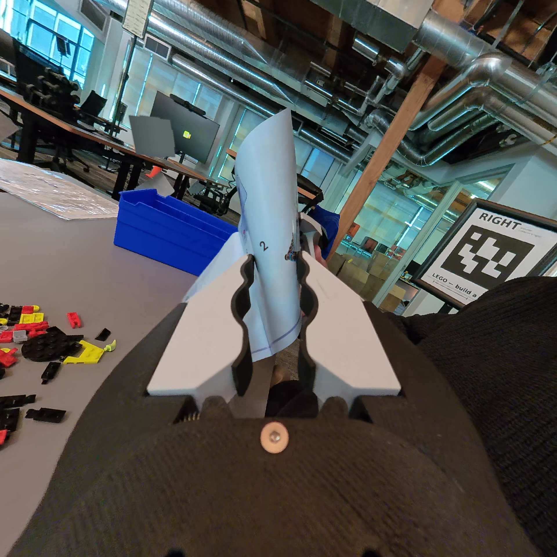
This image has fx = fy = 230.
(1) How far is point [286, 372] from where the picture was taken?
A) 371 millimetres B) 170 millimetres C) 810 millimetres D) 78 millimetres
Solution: A
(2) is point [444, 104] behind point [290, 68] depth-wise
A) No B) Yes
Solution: A
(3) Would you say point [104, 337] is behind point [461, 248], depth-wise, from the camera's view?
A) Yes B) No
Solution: B
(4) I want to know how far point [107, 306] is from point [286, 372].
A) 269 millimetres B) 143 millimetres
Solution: A
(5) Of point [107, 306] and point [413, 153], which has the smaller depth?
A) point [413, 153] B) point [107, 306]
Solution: B
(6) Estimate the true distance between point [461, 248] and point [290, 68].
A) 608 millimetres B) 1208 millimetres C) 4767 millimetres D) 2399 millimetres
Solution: C
